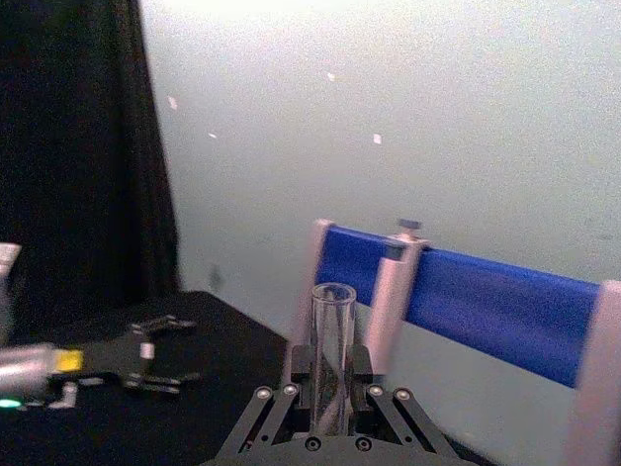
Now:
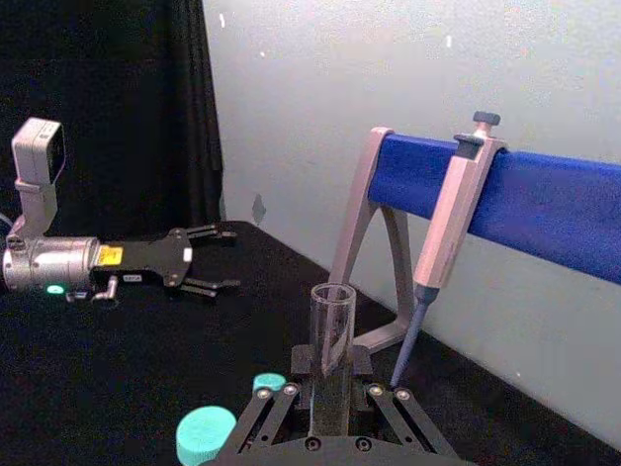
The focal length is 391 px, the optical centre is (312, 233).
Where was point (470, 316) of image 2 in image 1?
[422, 381]
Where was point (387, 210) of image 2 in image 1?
hidden
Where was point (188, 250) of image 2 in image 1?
[147, 346]
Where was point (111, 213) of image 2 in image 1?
[62, 294]
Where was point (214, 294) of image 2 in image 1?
[176, 390]
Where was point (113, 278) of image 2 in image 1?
[70, 384]
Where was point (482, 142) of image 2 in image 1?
[407, 246]
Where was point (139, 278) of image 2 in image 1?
[97, 381]
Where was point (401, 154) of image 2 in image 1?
[343, 245]
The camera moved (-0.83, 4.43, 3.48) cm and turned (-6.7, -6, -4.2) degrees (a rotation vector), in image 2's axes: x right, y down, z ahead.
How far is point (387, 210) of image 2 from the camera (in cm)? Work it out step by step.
Match in image 1: hidden, so can't triangulate
Estimated depth ~ 43.7 cm
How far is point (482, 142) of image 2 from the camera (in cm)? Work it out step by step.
Match in image 1: (407, 246)
Lens distortion: small
Corrected for the turn = (407, 246) rotated by (6.7, 6, 4.2) degrees = (452, 209)
Shift in y = 209 - 142 = 67 px
Pixels from centre = 209 - 233 = -24 px
Depth = (focal length * move down - pixels from centre * move ahead) / shift = (391 * 4.43 - (-24) * 3.48) / 67 = (1732.13 - (-83.52)) / 67 = 1815.65 / 67 = 27.1 cm
